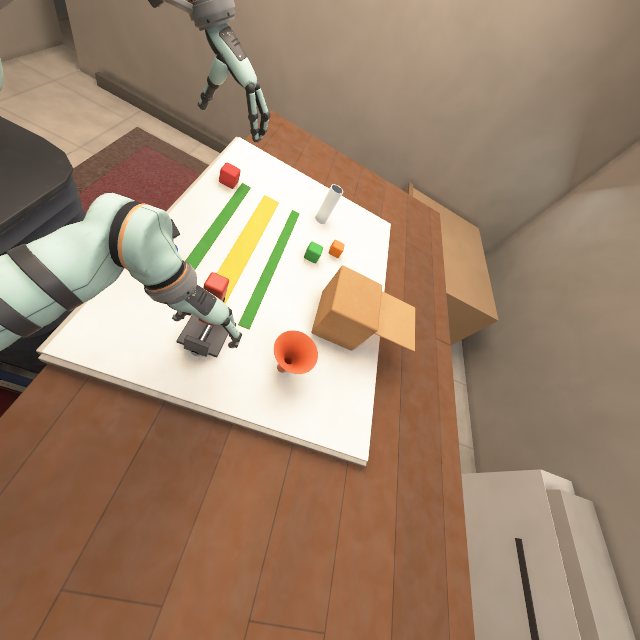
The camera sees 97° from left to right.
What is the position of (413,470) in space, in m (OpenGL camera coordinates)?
(0.237, -0.382, -0.711)

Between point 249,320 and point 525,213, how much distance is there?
7.924 feet

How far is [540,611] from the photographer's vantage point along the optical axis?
1079mm

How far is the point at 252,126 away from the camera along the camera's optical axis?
48.1cm

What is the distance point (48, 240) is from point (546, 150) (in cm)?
252.5

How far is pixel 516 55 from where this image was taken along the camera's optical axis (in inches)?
59.35

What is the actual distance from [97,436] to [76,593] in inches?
8.31

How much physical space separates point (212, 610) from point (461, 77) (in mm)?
2415

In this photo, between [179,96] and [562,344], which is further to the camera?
[179,96]

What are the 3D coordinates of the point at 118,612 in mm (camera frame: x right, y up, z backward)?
(-292, -424, -406)

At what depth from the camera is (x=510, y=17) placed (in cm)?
140.9

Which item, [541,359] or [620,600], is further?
[541,359]

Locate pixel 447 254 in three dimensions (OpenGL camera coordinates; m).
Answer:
(0.848, 0.436, -1.864)

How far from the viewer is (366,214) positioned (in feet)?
3.78

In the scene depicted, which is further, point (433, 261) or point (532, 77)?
point (532, 77)

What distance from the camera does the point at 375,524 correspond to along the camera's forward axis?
2.005ft

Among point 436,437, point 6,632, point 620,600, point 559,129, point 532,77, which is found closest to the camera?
point 6,632

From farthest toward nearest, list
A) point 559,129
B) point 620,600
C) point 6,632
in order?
point 559,129 → point 620,600 → point 6,632

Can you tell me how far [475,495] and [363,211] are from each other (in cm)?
156.3

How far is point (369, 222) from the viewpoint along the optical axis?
113.2 centimetres

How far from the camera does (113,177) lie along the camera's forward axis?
5.474 feet

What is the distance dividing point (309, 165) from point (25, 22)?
7.479 feet

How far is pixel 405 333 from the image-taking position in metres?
0.74
